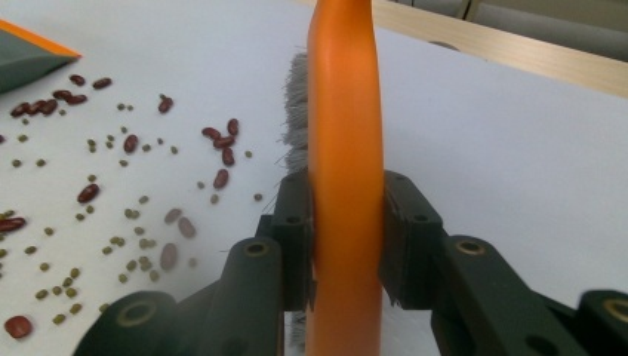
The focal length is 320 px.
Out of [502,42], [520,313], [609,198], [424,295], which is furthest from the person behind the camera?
[502,42]

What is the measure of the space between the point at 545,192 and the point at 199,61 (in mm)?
304

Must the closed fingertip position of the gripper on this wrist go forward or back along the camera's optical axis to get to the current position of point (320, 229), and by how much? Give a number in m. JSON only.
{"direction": "back", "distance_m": 0.024}

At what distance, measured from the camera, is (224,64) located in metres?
0.302

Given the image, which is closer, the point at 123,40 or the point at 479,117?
the point at 479,117

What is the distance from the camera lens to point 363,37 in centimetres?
8.9

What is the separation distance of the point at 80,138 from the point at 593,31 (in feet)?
5.195

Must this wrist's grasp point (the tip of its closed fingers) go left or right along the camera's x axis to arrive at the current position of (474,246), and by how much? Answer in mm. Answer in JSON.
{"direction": "right", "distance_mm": 26}

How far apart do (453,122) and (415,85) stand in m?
0.051

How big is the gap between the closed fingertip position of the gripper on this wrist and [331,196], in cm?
2.6

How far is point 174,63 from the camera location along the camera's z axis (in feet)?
0.998

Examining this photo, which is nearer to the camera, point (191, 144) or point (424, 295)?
point (424, 295)

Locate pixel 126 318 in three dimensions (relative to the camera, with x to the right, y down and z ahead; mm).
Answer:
(-32, 24, 55)

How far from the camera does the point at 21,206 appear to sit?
211 millimetres

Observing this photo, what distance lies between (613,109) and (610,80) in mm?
79

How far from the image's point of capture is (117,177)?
0.736ft

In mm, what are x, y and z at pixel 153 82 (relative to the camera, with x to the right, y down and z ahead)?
(-144, -85, 287)

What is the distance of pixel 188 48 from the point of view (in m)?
0.319

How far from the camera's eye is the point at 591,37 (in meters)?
1.199

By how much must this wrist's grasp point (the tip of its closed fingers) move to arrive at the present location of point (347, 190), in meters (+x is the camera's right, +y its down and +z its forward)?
(0.000, -0.003, -0.026)

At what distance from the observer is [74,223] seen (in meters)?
0.203

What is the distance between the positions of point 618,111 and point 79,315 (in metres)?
0.404

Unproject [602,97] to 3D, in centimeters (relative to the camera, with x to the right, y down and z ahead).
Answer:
(24.5, -6.8, 27.1)

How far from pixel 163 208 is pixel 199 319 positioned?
167 mm

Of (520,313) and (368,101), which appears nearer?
(520,313)

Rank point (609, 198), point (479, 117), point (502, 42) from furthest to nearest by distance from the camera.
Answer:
point (502, 42) > point (479, 117) > point (609, 198)

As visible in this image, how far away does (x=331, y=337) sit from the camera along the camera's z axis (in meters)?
0.089
